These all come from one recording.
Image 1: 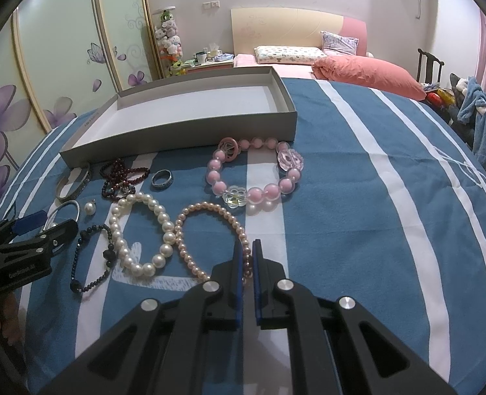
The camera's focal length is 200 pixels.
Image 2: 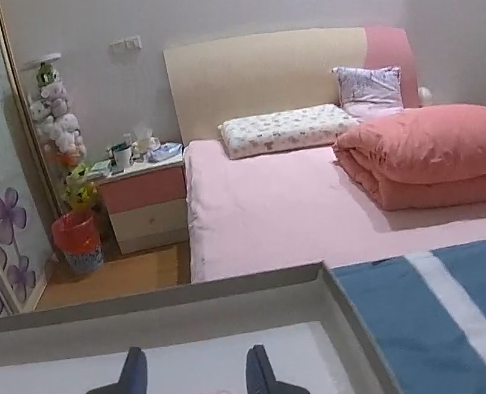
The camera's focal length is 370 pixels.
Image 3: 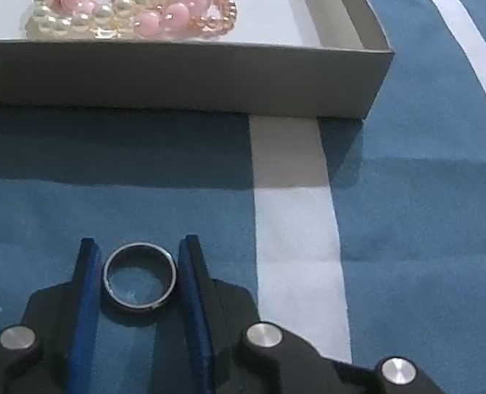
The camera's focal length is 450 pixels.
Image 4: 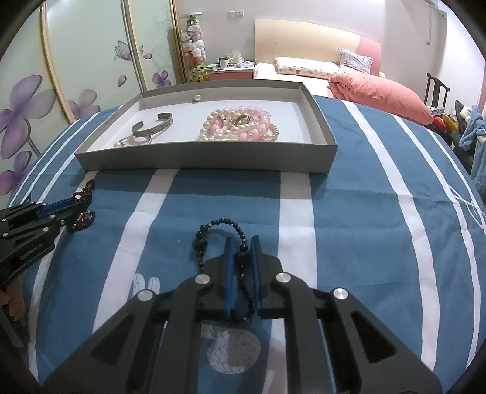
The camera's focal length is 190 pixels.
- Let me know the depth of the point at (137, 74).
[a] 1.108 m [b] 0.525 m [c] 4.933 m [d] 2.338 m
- a
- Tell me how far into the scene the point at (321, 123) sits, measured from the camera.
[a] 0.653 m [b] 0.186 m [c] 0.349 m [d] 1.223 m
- b
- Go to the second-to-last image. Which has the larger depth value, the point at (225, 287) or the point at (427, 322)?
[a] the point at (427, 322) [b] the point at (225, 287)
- a
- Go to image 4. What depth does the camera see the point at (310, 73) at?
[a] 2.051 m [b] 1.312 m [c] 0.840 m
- b
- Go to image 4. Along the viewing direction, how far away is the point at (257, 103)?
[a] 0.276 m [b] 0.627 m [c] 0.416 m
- a
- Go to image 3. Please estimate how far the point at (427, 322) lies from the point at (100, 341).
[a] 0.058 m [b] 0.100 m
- b
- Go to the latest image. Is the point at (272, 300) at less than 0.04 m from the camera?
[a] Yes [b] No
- b
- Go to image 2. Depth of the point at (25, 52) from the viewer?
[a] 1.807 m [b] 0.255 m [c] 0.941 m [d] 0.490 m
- a
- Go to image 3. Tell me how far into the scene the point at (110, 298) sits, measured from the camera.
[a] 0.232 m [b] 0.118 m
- b
